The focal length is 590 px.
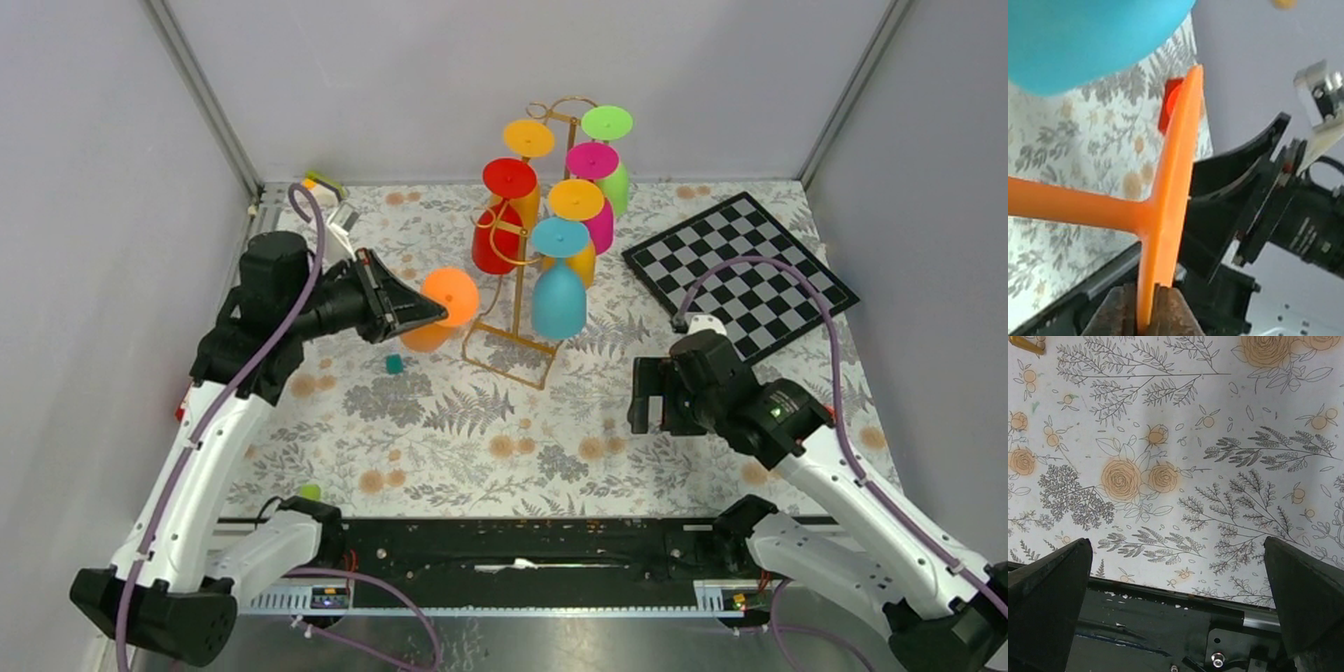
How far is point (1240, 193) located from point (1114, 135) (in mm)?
316

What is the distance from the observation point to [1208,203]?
416 millimetres

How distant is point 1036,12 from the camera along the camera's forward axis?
27.7 cm

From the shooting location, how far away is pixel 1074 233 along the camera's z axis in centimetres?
61.7

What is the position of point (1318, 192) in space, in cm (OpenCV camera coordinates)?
(10.5, 1.9, 44.4)

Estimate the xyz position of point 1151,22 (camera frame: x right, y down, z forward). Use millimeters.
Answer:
(-11, -65, 276)

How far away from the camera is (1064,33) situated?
27.8 cm

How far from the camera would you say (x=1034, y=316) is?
1.830ft

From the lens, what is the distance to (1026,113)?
0.56m

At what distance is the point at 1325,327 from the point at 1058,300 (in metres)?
0.28

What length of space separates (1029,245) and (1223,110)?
44.6 cm

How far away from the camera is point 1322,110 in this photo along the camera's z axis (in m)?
0.41

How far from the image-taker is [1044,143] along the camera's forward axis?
58.3cm

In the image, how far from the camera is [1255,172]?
389mm

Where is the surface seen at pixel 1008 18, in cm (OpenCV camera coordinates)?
(-7.9, -7.0, 28.3)
